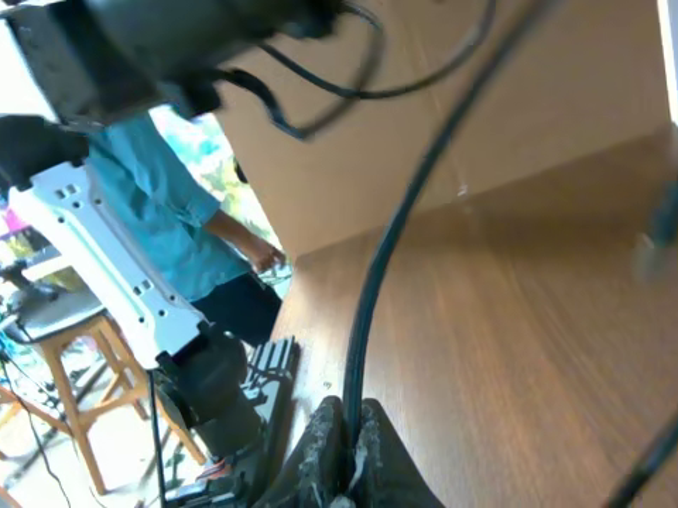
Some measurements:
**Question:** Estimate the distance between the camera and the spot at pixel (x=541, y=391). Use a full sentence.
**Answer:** Measured from the camera, the spot at pixel (x=541, y=391) is 439 mm away.

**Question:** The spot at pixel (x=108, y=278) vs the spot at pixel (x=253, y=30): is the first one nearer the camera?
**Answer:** no

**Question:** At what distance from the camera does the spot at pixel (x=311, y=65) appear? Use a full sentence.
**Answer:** The distance between the lens and the spot at pixel (x=311, y=65) is 834 mm.

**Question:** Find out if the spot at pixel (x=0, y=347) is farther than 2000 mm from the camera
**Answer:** no

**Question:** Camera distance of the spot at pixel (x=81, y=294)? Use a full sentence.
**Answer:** The estimated depth of the spot at pixel (x=81, y=294) from the camera is 1649 mm.

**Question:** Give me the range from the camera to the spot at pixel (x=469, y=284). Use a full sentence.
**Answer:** The estimated depth of the spot at pixel (x=469, y=284) from the camera is 657 mm.

